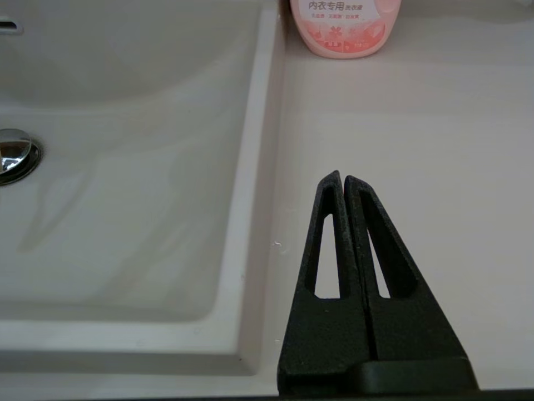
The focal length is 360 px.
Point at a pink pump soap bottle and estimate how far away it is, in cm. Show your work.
Pixel: (344, 27)
Edge pixels: (298, 29), (391, 29)
Span in the image = 391 - 298 = 93 px
True span ≈ 9.4 cm
Distance = focal length * true span / span in the image = 360 * 9.4 / 93 = 36.4 cm
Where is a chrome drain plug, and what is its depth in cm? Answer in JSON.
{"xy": [20, 151], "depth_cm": 38.6}
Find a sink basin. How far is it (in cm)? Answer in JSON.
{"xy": [116, 245], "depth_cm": 32.9}
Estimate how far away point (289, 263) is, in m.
0.274
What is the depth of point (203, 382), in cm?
23.5
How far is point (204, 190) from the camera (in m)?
0.326
